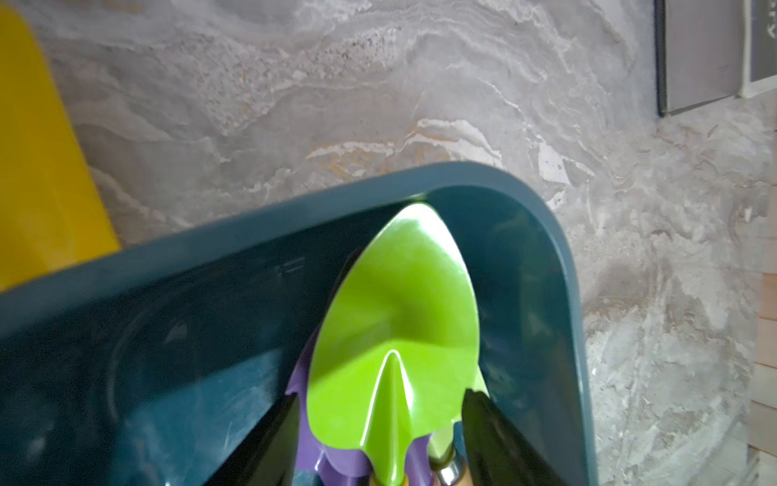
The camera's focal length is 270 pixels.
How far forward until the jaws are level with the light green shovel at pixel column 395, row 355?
about 0.7 inches

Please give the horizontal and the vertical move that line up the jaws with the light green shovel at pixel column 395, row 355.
right 0.2 inches; up 0.1 inches

